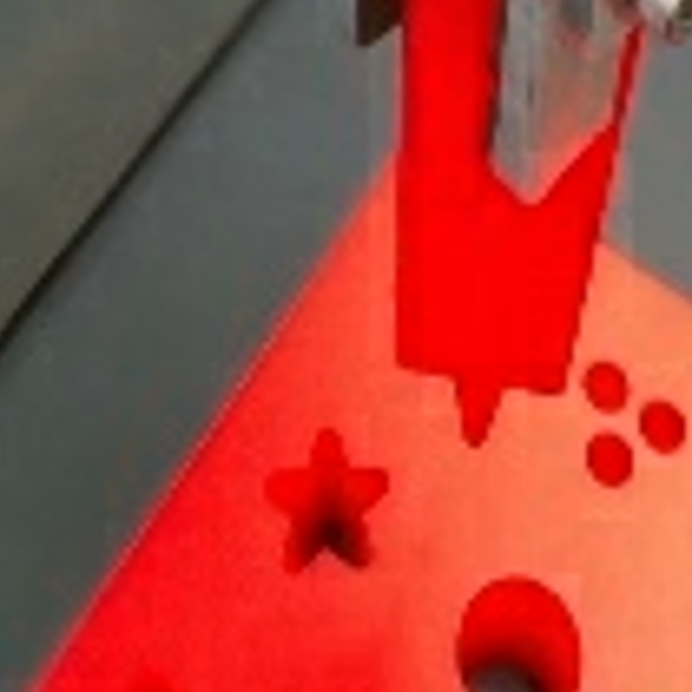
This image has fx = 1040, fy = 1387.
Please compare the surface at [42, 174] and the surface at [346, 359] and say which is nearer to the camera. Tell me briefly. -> Should be the surface at [346, 359].
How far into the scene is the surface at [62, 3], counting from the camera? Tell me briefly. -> Roughly 16.2 inches from the viewpoint.
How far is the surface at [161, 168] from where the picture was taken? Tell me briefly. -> 17.2 inches.
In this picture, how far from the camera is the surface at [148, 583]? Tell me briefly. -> Roughly 12.0 inches from the viewpoint.
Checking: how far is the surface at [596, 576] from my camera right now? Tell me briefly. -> Close to 11.8 inches.
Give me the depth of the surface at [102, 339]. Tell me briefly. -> Depth: 15.7 inches.
